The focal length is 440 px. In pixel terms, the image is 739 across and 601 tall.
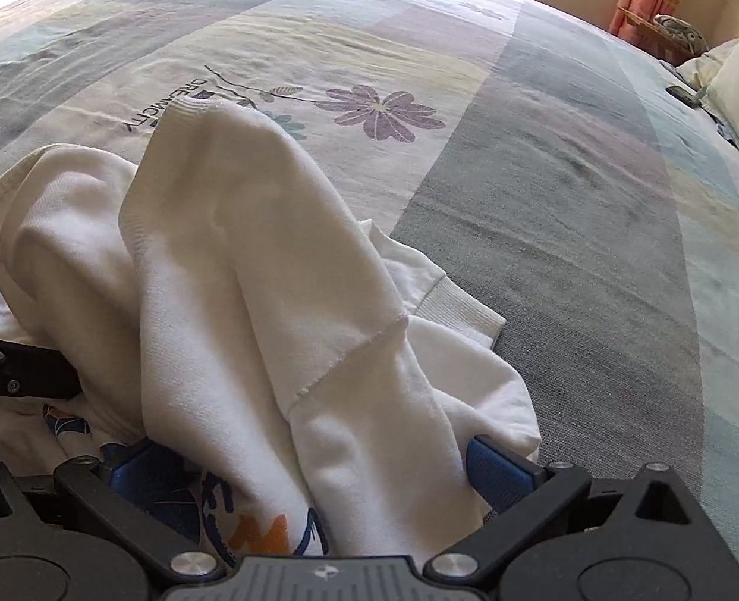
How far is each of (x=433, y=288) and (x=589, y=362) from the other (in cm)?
10.3

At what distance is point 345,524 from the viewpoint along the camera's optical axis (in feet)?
0.344

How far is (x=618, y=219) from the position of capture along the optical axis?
0.334 m

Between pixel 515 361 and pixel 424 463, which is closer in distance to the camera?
pixel 424 463

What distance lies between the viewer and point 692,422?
0.729 ft

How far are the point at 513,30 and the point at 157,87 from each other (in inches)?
25.18

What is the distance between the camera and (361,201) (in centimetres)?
28.6

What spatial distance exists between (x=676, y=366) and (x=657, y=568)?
25.9 centimetres

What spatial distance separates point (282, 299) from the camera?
11.6 centimetres

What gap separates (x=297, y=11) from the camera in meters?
0.527

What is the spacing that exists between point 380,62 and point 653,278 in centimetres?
34.9

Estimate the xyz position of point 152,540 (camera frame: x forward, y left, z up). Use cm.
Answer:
(5.6, 3.3, -3.7)

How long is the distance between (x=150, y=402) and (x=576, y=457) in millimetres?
197

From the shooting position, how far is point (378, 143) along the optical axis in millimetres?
334

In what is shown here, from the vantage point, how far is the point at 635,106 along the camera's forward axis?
0.553 m

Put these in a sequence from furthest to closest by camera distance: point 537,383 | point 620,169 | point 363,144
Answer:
1. point 620,169
2. point 363,144
3. point 537,383

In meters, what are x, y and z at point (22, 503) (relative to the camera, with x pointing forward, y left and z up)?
(0.056, 0.062, -0.036)

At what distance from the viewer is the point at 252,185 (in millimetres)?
119

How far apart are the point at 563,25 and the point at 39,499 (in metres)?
1.232

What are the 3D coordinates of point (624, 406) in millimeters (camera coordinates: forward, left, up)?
(222, -150, -57)

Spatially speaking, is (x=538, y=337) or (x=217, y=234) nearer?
(x=217, y=234)

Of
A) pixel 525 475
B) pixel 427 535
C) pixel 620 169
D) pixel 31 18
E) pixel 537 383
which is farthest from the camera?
pixel 31 18

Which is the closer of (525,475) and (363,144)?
(525,475)
